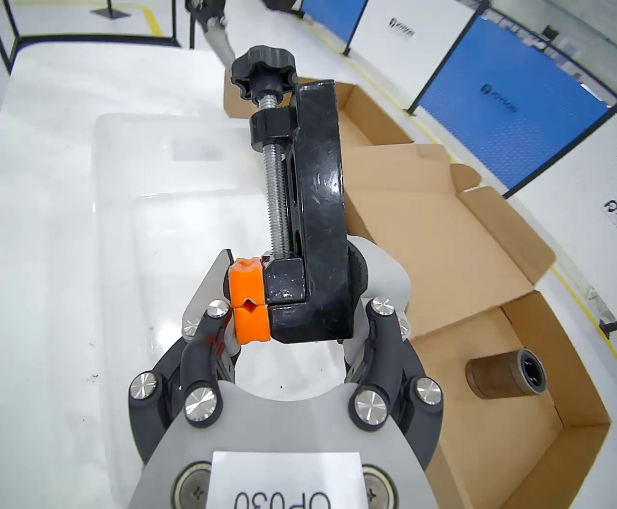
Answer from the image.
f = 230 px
distance camera to the black screw clamp at (313, 193) = 9.6 cm
the point at (471, 85) to the black screw clamp at (313, 193) straight line = 269.4 cm
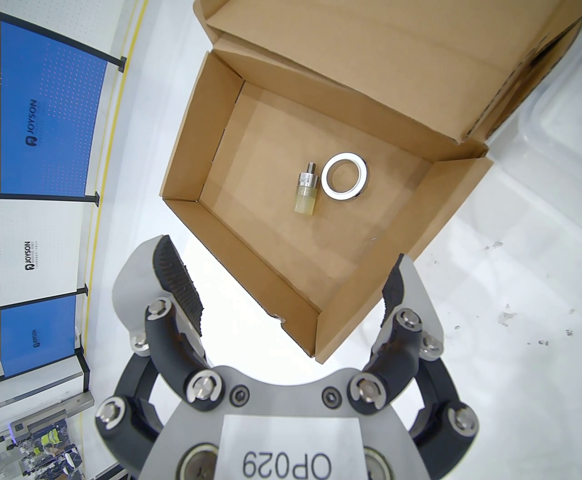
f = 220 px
distance camera to the point at (387, 374) = 6.6 cm
the small plug at (306, 193) to the point at (368, 202) straight line = 6.9 cm
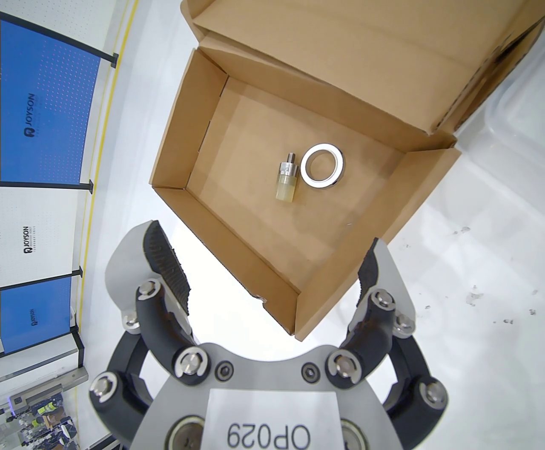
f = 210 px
distance camera to the point at (398, 301) = 8.4 cm
the point at (91, 214) to the point at (398, 301) straight line = 283.8 cm
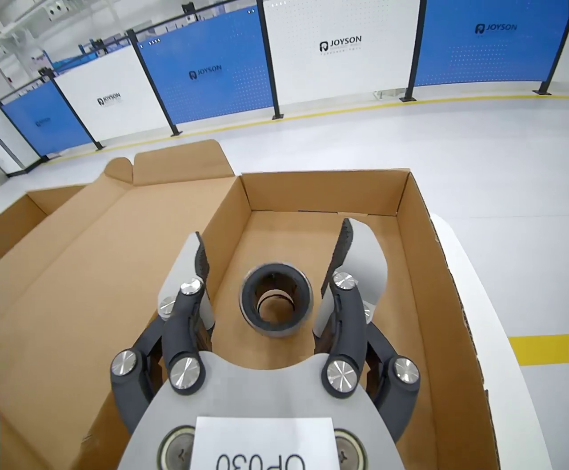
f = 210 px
distance camera to the point at (419, 287) = 17.8 cm
the point at (250, 175) to the dark bushing at (276, 305) straight line = 16.1 cm
